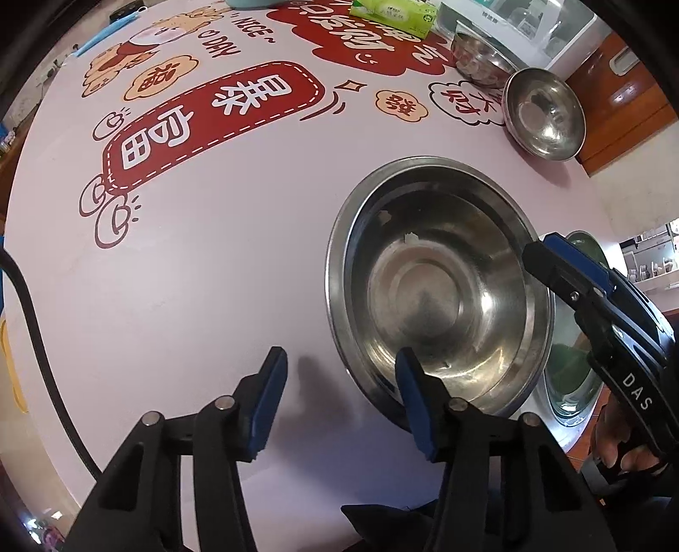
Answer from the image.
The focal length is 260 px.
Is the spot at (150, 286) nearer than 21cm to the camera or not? yes
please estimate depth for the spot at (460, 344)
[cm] approx. 16.0cm
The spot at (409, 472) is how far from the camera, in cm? approx. 14.1cm
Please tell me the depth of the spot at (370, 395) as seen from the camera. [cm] approx. 9.7cm
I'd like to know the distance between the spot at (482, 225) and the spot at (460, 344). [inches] approx. 3.2in
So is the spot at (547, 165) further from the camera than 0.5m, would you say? no
